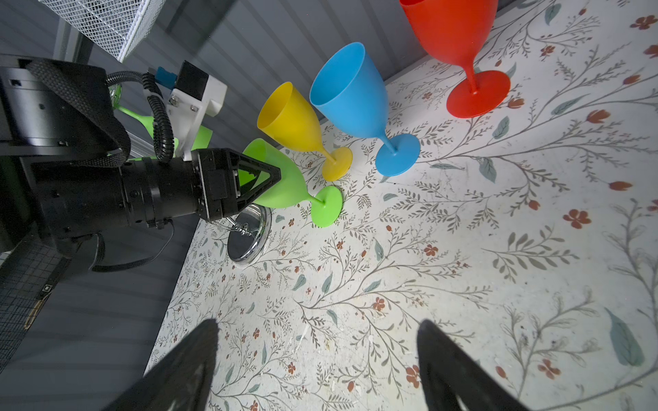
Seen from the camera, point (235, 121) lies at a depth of 657 mm.
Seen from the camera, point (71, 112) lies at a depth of 160 mm.
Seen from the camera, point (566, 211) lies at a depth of 217 mm.
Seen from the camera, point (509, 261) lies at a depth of 228 mm.
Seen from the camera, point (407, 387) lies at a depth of 239 mm.
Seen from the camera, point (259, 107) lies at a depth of 608 mm.
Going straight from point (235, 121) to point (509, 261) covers 659 mm.
